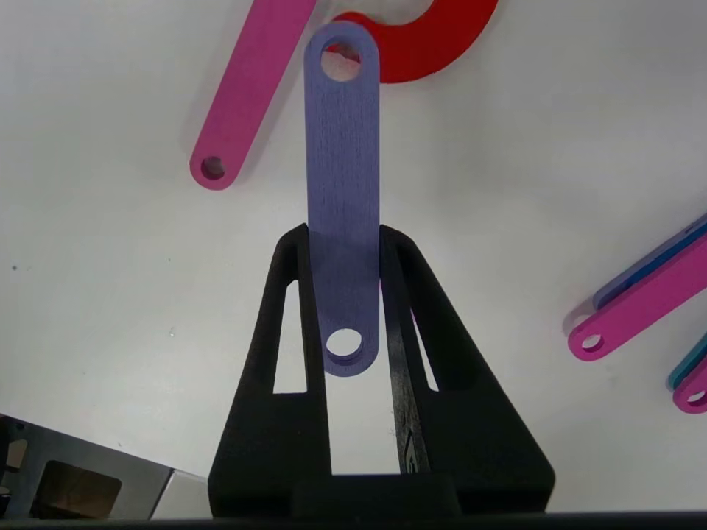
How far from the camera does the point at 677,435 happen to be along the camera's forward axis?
0.26 metres

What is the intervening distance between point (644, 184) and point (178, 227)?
185mm

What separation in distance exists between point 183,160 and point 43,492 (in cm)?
29.9

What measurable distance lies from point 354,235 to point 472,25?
9.2cm

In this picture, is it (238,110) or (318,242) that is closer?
(318,242)

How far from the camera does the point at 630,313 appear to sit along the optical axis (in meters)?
0.21

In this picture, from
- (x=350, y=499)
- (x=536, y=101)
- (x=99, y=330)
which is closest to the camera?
(x=350, y=499)

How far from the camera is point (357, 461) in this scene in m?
0.25

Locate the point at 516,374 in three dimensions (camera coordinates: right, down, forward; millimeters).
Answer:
(76, 52, 232)

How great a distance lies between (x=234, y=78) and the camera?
0.16 m

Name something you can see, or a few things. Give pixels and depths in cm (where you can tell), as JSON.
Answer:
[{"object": "red half-ring", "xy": [434, 45]}, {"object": "purple strip", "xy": [342, 184], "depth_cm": 11.6}, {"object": "pink strip", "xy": [245, 87], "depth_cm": 16.0}]

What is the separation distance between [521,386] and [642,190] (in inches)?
3.99

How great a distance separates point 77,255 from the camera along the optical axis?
186 millimetres

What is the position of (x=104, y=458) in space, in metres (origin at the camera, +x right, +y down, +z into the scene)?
(-0.173, 0.135, 0.315)

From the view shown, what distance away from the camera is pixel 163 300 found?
19.8 centimetres

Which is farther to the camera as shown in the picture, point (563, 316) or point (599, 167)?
point (563, 316)

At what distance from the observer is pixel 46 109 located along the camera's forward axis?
16.1 centimetres

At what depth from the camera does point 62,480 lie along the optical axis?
31.9cm
